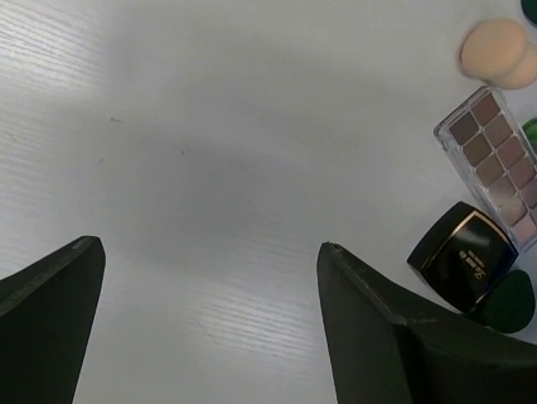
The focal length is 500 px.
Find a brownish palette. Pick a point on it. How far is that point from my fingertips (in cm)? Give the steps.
Where the fingertips would meet: pixel (206, 250), depth ~ 14.9 cm
Brownish palette: pixel (488, 149), depth ~ 35.7 cm
Forward = object depth - fingertip depth = 35.7 - 14.9 = 20.8 cm
Right of the fingertips ~ 19.6 cm
Down from the fingertips ~ -5.0 cm
Straight-line distance = sqrt(forward**2 + right**2 + down**2) = sqrt(20.8**2 + 19.6**2 + (-5.0)**2) = 29.0 cm
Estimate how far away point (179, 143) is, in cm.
31.3
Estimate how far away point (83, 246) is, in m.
0.136
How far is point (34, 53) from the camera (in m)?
0.282
